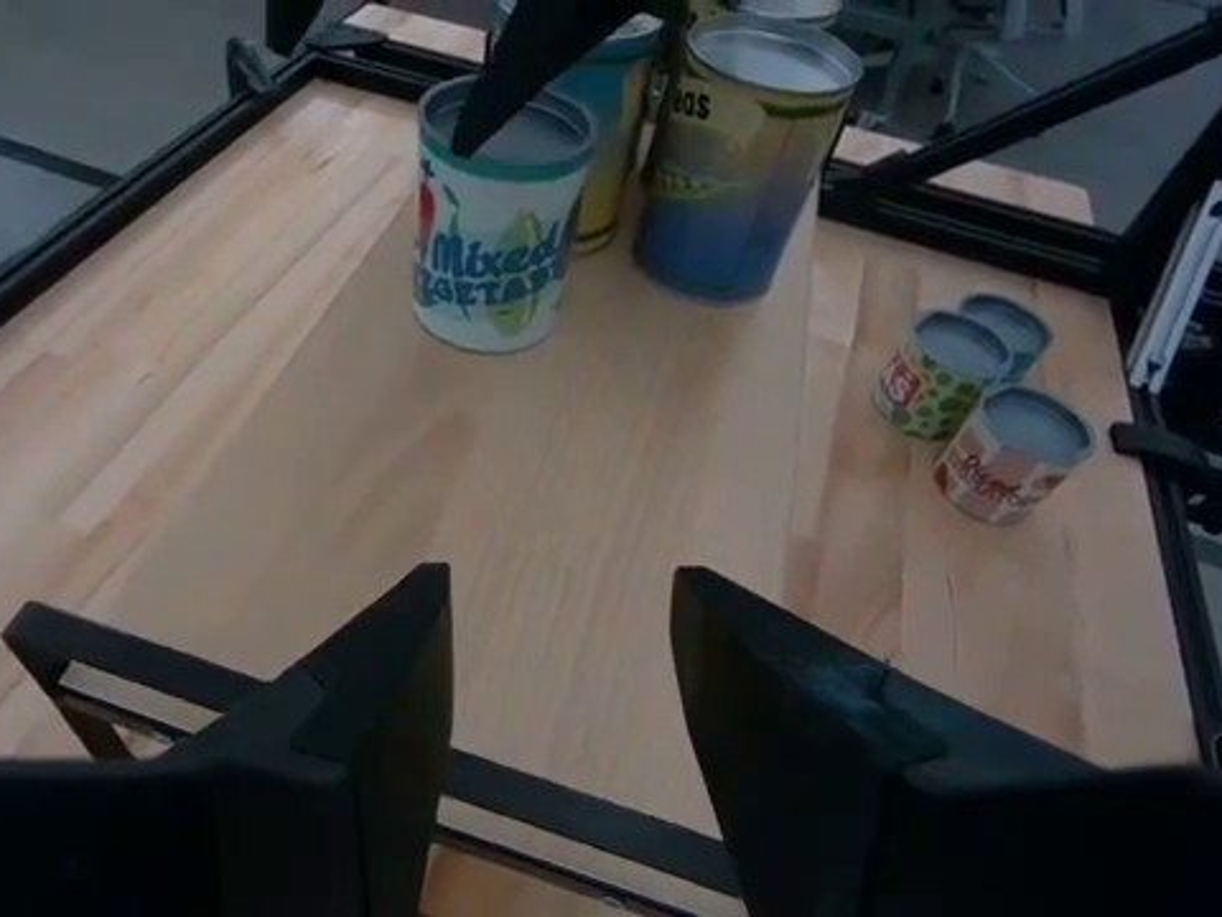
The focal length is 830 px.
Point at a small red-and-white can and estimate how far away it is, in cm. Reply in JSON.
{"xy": [1022, 444], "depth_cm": 46.8}
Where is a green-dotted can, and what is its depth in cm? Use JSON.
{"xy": [948, 360], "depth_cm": 50.7}
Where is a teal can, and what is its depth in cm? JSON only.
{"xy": [604, 85], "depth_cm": 31.9}
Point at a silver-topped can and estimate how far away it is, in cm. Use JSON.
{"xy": [994, 309], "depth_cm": 58.7}
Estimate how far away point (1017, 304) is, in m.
0.59
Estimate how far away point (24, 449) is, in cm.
46.5
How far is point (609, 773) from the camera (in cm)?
22.8
